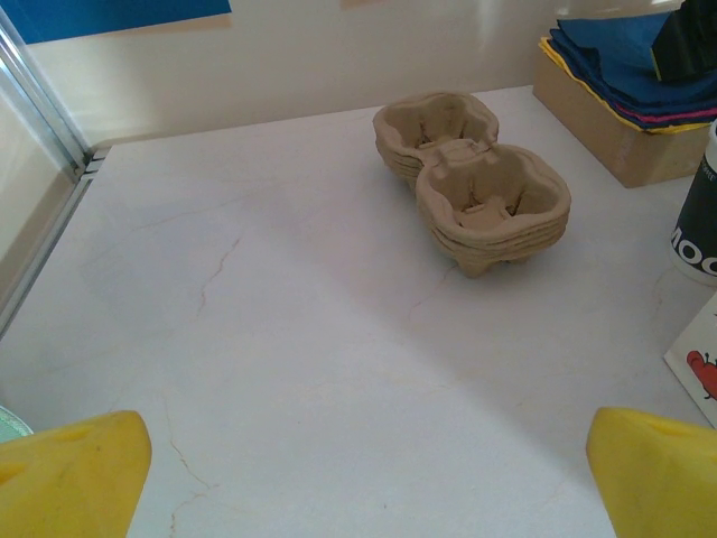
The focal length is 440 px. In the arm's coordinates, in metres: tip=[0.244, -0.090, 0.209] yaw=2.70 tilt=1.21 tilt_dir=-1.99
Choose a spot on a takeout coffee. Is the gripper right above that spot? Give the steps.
Takeout coffee: pixel (697, 213)
Going straight down, the gripper lands: below the picture
Gap right in the picture ≈ 0.229 m
Gap up in the picture ≈ 0.203 m
Picture right, in the arm's axes = (cos(yaw), sin(yaw)) = (cos(2.70), sin(2.70)) = (-0.904, 0.427)
Picture up, in the arm's axes = (-sin(yaw), cos(yaw)) = (-0.427, -0.904)
Move = gap right × picture right + gap up × picture up = 0.229 × (-0.904, 0.427) + 0.203 × (-0.427, -0.904) = (-0.294, -0.086) m
Goal = tip + move = (0.244, -0.090) + (-0.294, -0.086) = (-0.050, -0.176) m
Length of the move = √((-0.294)² + (-0.086)²) = 0.306 m
Lined up (within 0.02 m)? 0.306 ≥ 0.02, so no
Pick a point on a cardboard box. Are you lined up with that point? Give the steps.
Cardboard box: pixel (611, 129)
Going straight down, the gripper lands: below the picture
Gap right in the picture ≈ 0.226 m
Gap up in the picture ≈ 0.343 m
Picture right, in the arm's axes = (cos(yaw), sin(yaw)) = (cos(2.70), sin(2.70)) = (-0.904, 0.427)
Picture up, in the arm's axes = (-sin(yaw), cos(yaw)) = (-0.427, -0.904)
Move = gap right × picture right + gap up × picture up = 0.226 × (-0.904, 0.427) + 0.343 × (-0.427, -0.904) = (-0.351, -0.214) m
Goal = tip + move = (0.244, -0.090) + (-0.351, -0.214) = (-0.107, -0.304) m
Length of the move = √((-0.351)² + (-0.214)²) = 0.411 m
Lined up (within 0.02 m)? 0.411 ≥ 0.02, so no
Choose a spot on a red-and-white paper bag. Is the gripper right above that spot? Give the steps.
Red-and-white paper bag: pixel (697, 361)
Going straight down, the gripper lands: below the picture
Gap right in the picture ≈ 0.192 m
Gap up in the picture ≈ 0.104 m
Picture right, in the arm's axes = (cos(yaw), sin(yaw)) = (cos(2.70), sin(2.70)) = (-0.904, 0.427)
Picture up, in the arm's axes = (-sin(yaw), cos(yaw)) = (-0.427, -0.904)
Move = gap right × picture right + gap up × picture up = 0.192 × (-0.904, 0.427) + 0.104 × (-0.427, -0.904) = (-0.218, -0.012) m
Goal = tip + move = (0.244, -0.090) + (-0.218, -0.012) = (0.026, -0.102) m
Length of the move = √((-0.218)² + (-0.012)²) = 0.218 m
Lined up (within 0.02 m)? 0.218 ≥ 0.02, so no
